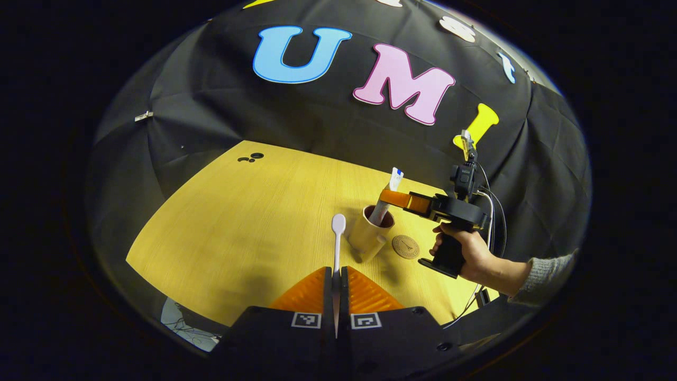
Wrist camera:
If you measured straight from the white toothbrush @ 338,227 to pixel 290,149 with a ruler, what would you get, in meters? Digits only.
0.655
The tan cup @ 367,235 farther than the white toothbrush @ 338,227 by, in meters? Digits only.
0.174
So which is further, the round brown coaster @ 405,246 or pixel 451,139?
pixel 451,139
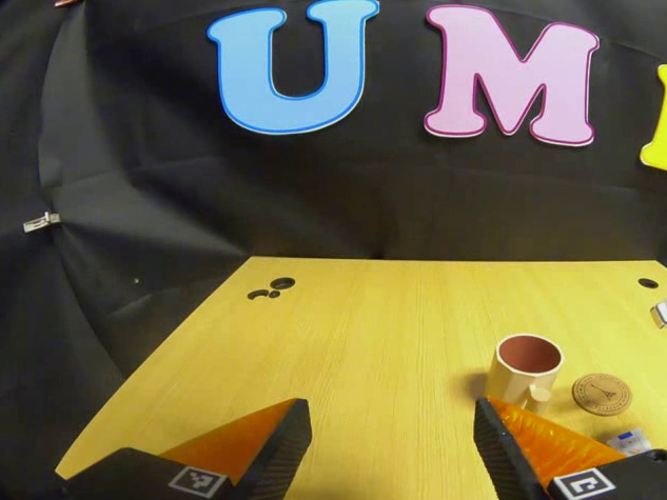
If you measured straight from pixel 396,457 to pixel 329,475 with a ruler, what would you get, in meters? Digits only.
0.075
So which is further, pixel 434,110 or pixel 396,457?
pixel 434,110
